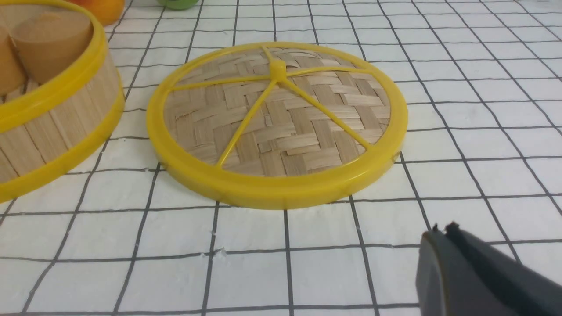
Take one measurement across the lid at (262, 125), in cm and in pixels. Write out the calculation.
True span ≈ 20.8 cm
Endpoints: (146, 125), (407, 125)
Span in pixels = 407 − 146 = 261 px
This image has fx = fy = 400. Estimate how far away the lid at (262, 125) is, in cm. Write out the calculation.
Depth = focal length × true span ÷ span in pixels = 400 × 20.8 ÷ 261 = 31.9 cm
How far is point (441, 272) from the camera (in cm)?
8.9
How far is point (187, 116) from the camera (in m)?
0.321
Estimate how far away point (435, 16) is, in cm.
50.6
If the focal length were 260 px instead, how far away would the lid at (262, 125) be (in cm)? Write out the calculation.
Depth = focal length × true span ÷ span in pixels = 260 × 20.8 ÷ 261 = 20.7 cm
